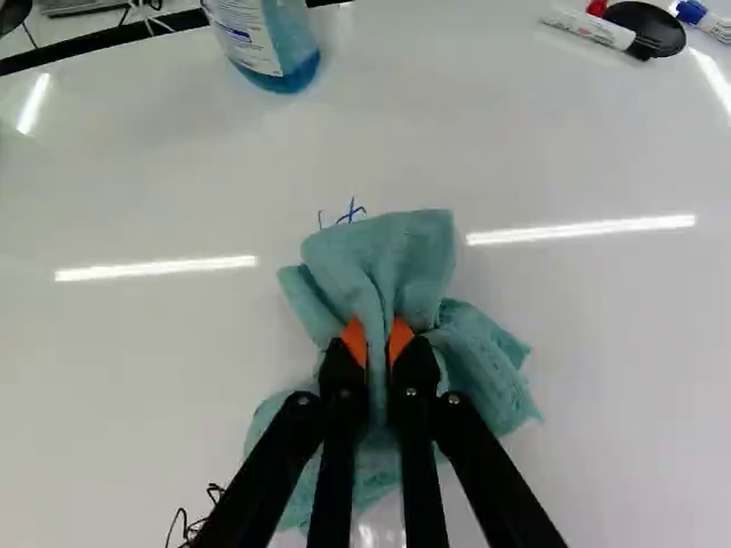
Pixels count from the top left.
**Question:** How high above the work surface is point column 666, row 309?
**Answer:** Roughly 0.0 cm

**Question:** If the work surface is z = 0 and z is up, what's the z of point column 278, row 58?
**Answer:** Roughly 3.8 cm

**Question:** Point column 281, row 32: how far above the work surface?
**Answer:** Roughly 5.5 cm

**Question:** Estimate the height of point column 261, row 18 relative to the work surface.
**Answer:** Roughly 7.0 cm

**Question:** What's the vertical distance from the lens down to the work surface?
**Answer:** Roughly 21.3 cm

